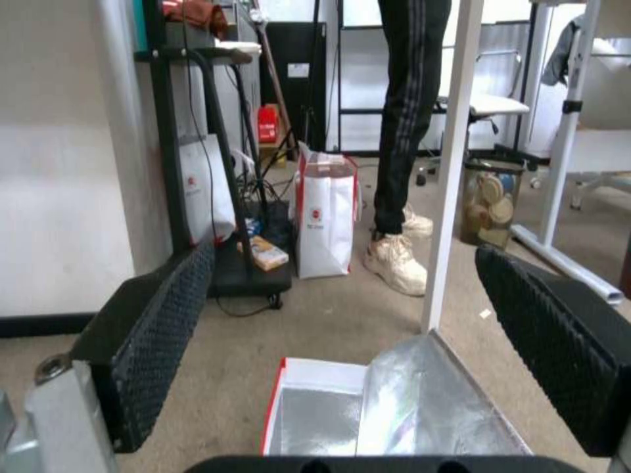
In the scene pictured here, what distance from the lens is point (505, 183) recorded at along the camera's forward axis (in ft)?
4.298

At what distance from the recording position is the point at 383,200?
3.755ft

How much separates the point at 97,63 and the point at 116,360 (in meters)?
0.856

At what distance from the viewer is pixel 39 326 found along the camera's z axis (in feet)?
2.881

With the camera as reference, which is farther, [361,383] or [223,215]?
[223,215]

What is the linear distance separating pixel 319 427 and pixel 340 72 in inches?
94.81

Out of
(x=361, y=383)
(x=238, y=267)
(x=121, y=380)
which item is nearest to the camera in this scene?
(x=121, y=380)

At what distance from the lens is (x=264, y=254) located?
3.460ft

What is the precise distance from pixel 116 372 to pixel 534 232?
1.827 metres

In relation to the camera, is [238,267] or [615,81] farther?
[615,81]

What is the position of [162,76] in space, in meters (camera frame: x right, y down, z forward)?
(-0.406, -0.321, 0.838)

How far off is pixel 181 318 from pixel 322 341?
0.819 metres

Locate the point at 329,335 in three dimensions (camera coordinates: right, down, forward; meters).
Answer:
(0.038, 0.207, 0.905)

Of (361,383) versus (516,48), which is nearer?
(361,383)

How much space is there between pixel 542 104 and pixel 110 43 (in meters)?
2.946

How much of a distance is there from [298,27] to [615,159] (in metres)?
2.126

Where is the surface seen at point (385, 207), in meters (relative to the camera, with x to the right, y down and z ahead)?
(0.249, -0.083, 1.145)

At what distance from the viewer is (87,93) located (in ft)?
2.388

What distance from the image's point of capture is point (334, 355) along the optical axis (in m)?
0.835

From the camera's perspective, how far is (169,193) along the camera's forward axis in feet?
3.040

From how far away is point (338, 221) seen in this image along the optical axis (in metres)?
1.097

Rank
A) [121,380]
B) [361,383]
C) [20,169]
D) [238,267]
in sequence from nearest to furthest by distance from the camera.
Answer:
1. [121,380]
2. [361,383]
3. [20,169]
4. [238,267]

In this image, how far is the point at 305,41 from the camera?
2.567m
